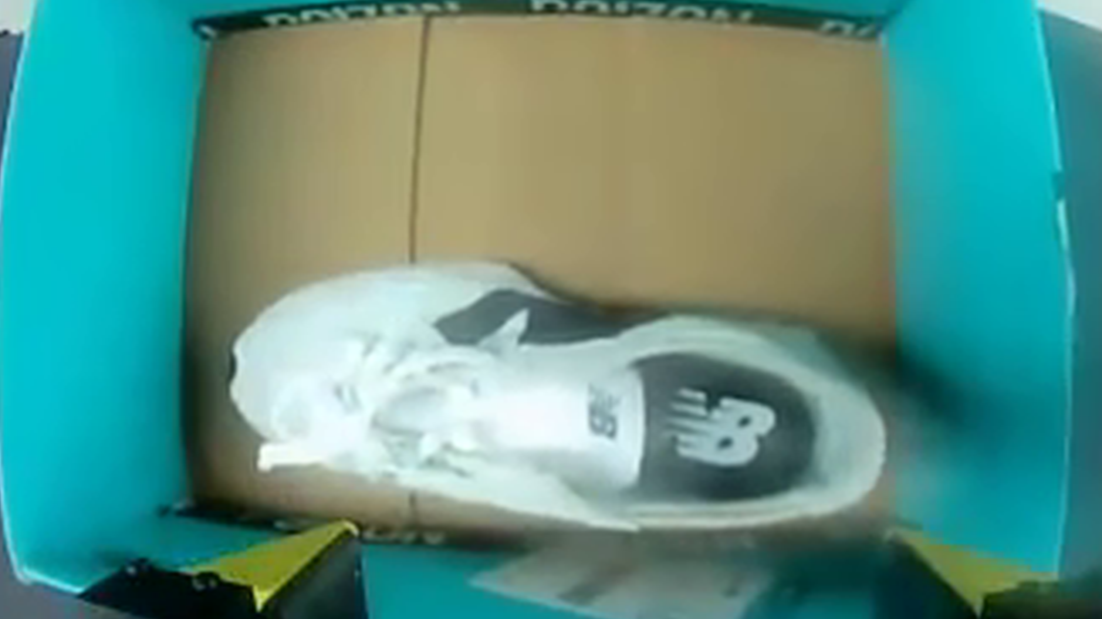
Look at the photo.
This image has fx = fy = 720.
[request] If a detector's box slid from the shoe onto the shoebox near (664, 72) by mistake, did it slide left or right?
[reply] right
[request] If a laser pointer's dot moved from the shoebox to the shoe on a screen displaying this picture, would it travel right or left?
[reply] left
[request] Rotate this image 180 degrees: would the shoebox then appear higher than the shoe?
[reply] no
